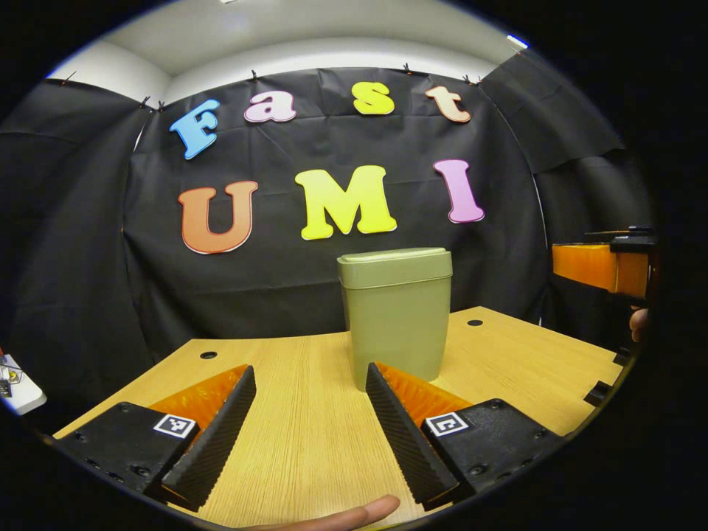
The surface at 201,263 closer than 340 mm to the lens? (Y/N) N
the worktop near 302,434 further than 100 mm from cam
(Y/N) Y
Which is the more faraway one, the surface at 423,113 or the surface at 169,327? The surface at 423,113
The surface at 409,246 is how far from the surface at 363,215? 218 mm
